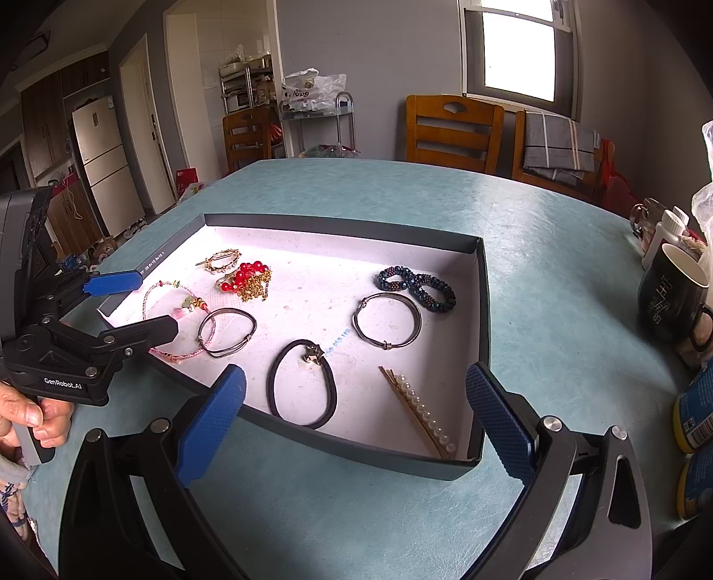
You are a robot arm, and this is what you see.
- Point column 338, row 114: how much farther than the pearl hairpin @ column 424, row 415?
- 87.7 centimetres
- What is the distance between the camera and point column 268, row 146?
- 134.4 centimetres
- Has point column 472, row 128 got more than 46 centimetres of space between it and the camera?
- Yes
